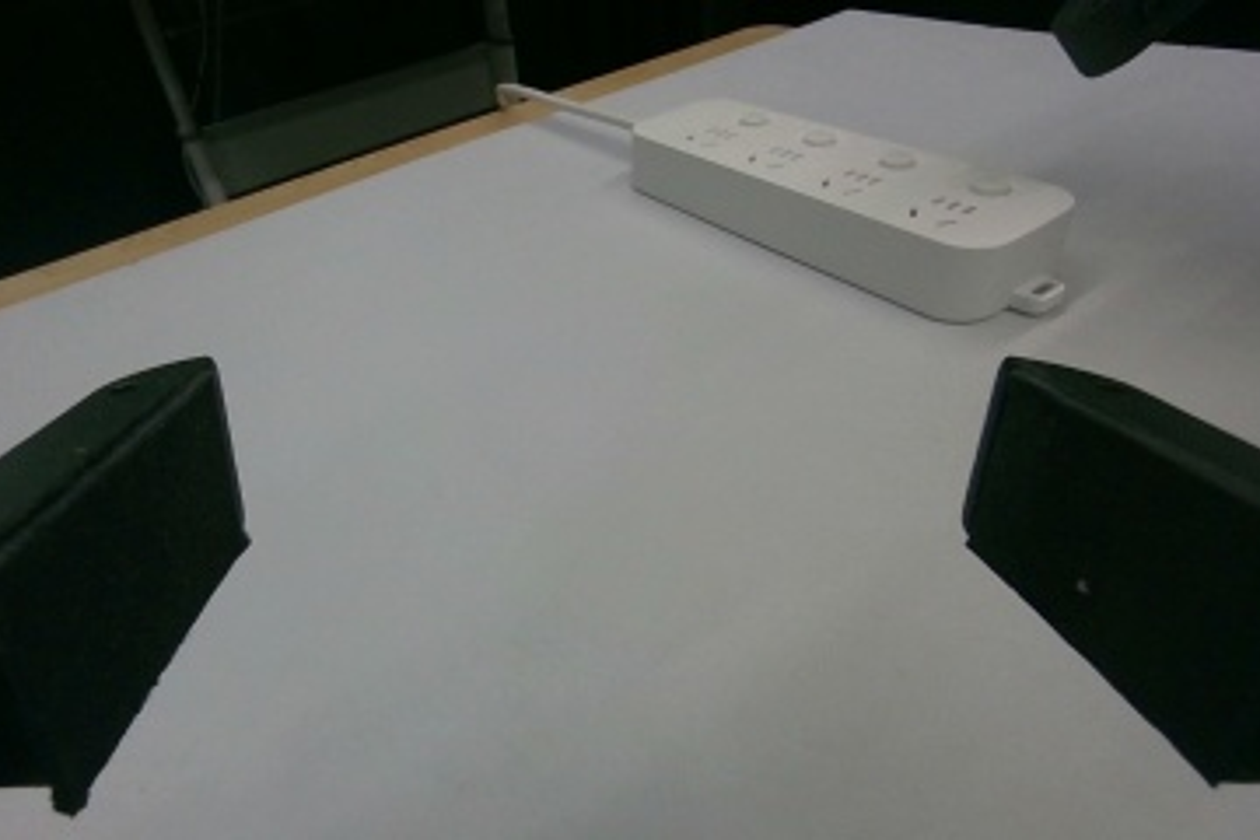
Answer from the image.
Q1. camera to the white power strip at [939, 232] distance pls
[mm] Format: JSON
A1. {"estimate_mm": 274}

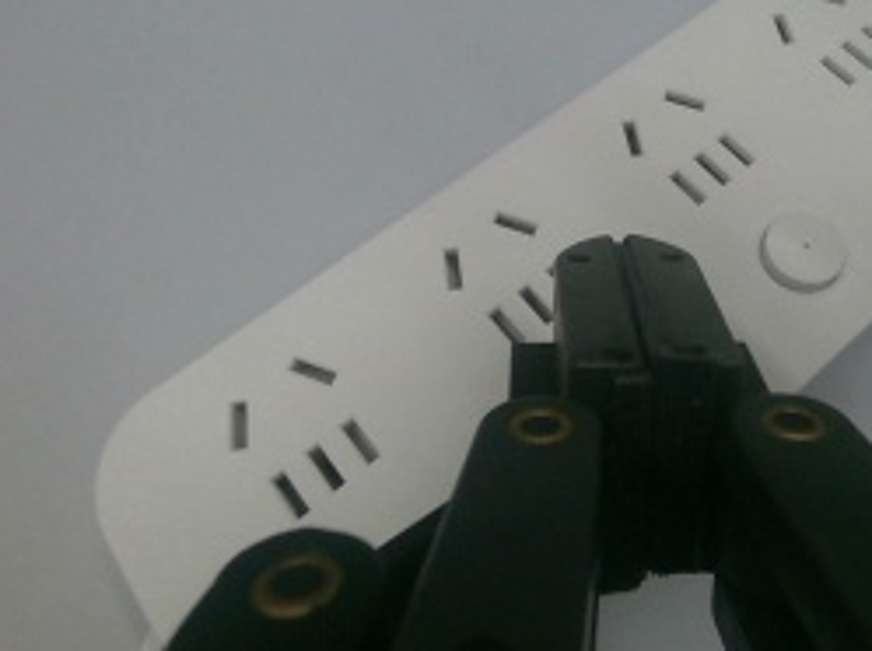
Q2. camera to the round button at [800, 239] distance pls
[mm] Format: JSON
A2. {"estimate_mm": 133}

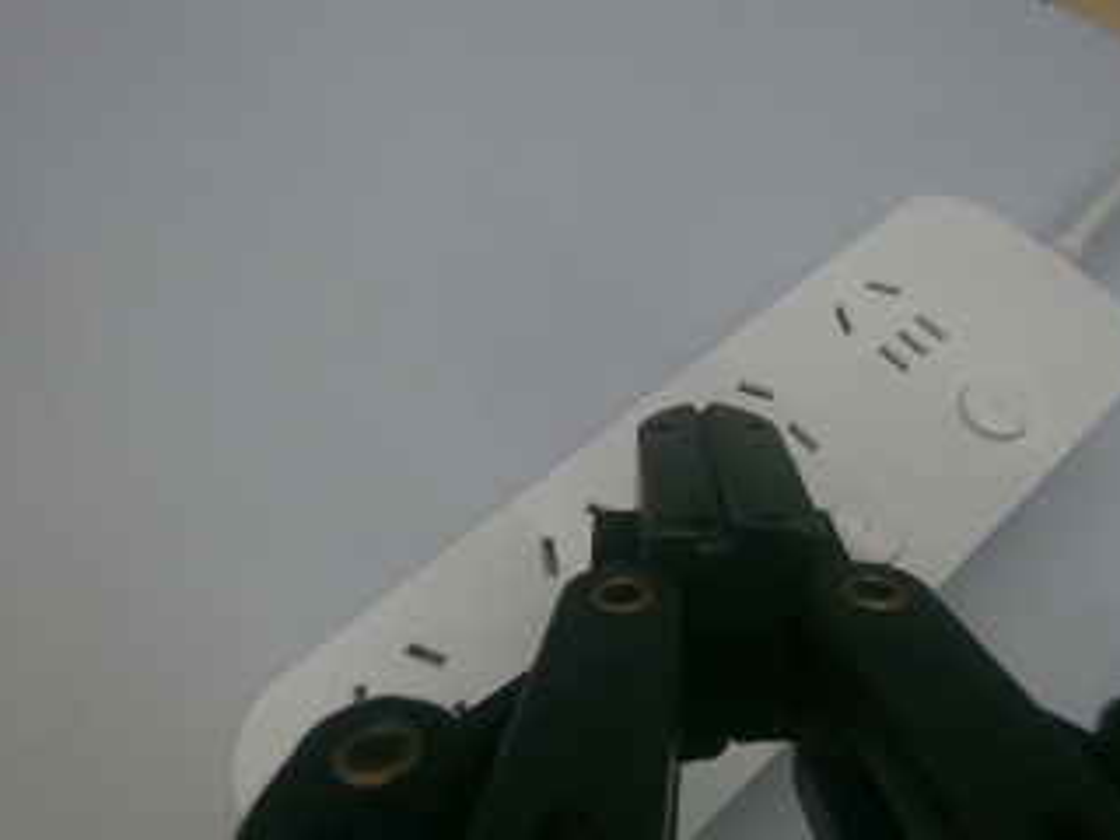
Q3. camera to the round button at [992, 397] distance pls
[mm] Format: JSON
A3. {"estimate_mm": 160}

